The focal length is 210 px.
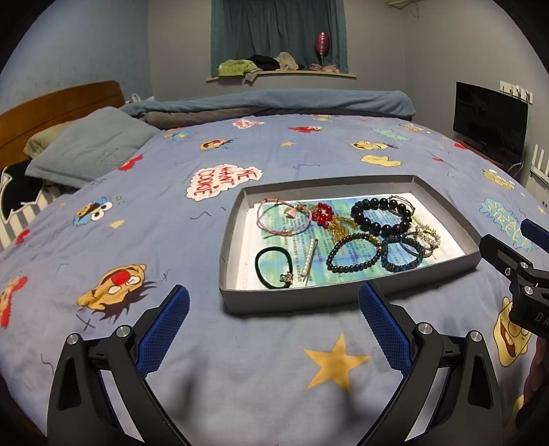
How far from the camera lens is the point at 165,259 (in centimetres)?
24.2

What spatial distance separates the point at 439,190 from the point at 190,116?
1.165m

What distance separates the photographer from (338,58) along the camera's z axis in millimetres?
1728

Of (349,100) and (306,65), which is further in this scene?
(306,65)

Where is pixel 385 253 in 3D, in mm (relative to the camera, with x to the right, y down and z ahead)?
(124, 30, 214)

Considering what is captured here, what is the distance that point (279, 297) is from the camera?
0.524 feet

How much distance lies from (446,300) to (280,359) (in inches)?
6.69

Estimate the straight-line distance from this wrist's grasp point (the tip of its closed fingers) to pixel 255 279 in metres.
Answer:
0.081

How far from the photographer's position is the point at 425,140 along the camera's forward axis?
2.079 feet

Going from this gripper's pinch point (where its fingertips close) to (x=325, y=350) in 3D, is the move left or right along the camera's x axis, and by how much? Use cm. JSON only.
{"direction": "right", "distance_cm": 4.0}

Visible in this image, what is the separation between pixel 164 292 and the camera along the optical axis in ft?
0.642

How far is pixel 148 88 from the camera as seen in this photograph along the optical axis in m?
1.601

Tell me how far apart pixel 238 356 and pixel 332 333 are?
0.256 ft

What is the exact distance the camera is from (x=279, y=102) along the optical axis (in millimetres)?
1025

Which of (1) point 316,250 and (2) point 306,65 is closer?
(1) point 316,250

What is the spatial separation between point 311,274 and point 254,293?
72mm

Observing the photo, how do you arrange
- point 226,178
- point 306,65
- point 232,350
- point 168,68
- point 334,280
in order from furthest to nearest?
point 306,65 → point 168,68 → point 226,178 → point 334,280 → point 232,350

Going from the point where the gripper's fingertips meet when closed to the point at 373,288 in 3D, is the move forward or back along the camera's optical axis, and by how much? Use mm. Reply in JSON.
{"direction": "back", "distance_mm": 34}

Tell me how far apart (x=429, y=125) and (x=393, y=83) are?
0.724 metres

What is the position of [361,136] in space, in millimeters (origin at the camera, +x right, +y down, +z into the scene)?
(300, -311, 638)

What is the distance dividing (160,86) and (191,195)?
229.8cm

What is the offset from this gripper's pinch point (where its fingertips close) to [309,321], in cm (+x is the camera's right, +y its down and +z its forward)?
(2.9, 4.5, 3.4)

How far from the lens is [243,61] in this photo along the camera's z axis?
1.700 m

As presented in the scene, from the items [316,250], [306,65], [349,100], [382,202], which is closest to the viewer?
[316,250]

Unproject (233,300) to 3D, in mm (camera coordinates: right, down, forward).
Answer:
(-34, 60, 163)

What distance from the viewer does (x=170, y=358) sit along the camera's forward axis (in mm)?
135

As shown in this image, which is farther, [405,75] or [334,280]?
[405,75]
